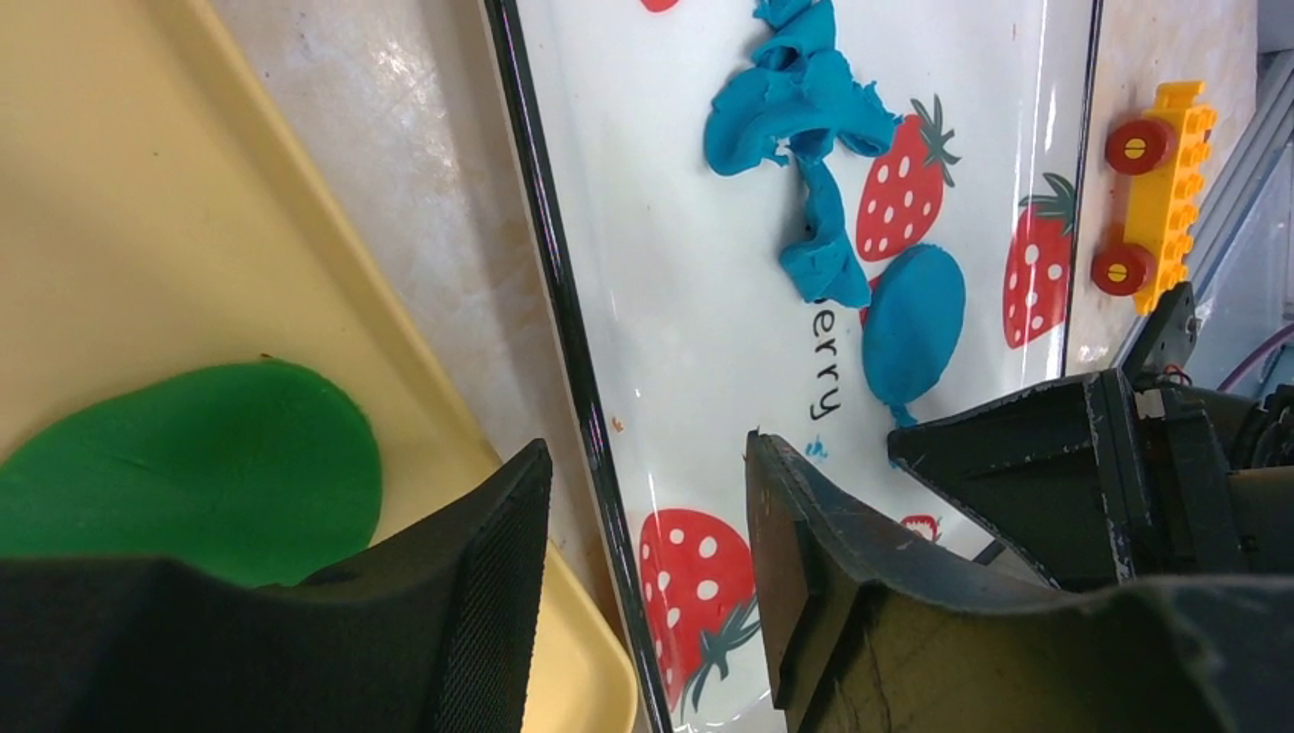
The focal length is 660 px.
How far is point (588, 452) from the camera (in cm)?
16.7
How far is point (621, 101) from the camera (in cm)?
16.0
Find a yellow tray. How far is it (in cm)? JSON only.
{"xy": [186, 263], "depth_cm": 11.6}
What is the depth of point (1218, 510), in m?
0.18
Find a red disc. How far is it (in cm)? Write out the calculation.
Location: (1139, 144)
Endpoints: (1121, 125), (1160, 164)
Size in pixels = √((1160 - 1121)² + (164 - 125)²) = 55 px
Physical size ≈ 2.7 cm
Distance = focal length × physical size / size in pixels = 660 × 2.7 / 55 = 32.4 cm
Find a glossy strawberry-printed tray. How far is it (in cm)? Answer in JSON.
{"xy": [707, 358], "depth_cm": 19.8}
